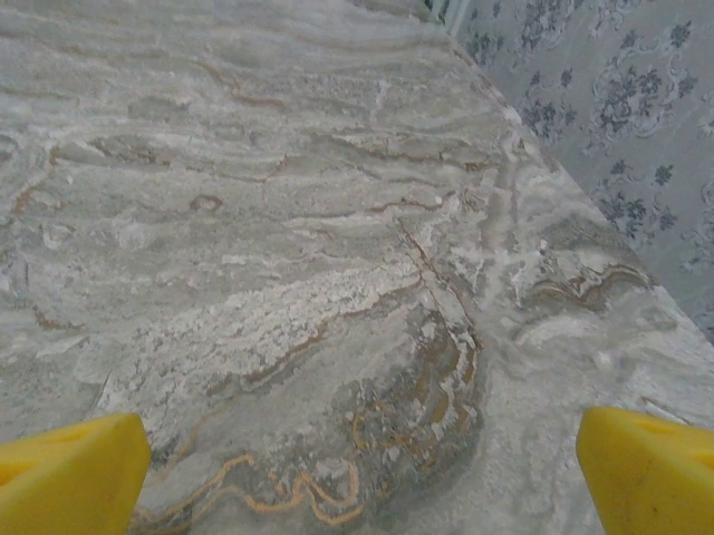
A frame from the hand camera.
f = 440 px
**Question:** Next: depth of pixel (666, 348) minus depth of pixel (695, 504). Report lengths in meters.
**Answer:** about 0.143 meters

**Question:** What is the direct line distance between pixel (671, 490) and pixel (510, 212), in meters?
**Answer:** about 0.192 meters

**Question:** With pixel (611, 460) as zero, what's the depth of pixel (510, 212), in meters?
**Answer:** about 0.161 meters

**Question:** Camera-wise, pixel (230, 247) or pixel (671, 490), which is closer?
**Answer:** pixel (671, 490)

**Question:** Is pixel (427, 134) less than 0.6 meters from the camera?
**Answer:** yes

